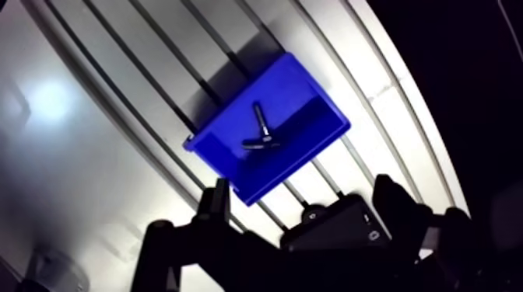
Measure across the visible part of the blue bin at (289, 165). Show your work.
Actual size ≈ 10.4 cm
Edges: (235, 98), (301, 167)
Apparent size = sqrt((301 - 235)^2 + (167 - 98)^2) = 95 px
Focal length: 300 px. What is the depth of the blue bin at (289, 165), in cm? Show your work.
Depth = focal length * actual size / apparent size = 300 * 10.4 / 95 = 32.8 cm
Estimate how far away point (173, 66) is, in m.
0.357
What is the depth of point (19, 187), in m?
0.443
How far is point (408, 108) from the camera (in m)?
0.362
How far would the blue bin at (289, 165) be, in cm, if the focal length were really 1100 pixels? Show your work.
Depth = focal length * actual size / apparent size = 1100 * 10.4 / 95 = 120.4 cm
